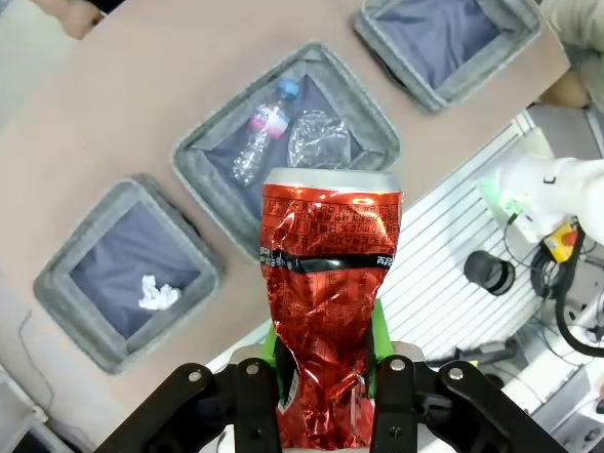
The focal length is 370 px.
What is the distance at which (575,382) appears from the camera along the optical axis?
753mm

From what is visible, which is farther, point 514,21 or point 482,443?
point 514,21

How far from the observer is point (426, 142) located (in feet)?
1.983

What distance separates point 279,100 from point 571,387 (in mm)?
1016

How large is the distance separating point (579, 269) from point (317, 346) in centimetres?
101.6

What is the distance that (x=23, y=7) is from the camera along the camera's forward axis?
1172mm

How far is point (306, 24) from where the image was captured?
0.556 m

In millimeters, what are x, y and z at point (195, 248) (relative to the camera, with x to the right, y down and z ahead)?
(-151, 31, 513)

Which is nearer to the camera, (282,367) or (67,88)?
(282,367)

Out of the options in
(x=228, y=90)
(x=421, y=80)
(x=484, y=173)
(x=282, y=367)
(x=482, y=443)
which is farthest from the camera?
(x=484, y=173)

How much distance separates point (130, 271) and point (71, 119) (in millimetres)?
289

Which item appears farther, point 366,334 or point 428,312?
point 428,312

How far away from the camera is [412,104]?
592 mm

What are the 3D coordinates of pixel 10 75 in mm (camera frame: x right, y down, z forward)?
(-1328, -687, 1216)

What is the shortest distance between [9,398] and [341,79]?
192.7 centimetres

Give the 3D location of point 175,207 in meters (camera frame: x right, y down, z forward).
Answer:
(-0.206, -0.031, 0.586)

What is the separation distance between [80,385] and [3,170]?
1334mm

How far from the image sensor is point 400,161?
0.607m

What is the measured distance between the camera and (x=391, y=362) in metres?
0.109

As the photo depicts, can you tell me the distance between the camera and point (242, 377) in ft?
0.334

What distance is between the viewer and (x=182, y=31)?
54.0cm

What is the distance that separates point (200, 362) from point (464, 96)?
2.102 ft

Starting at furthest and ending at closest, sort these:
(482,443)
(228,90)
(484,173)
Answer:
(484,173), (228,90), (482,443)
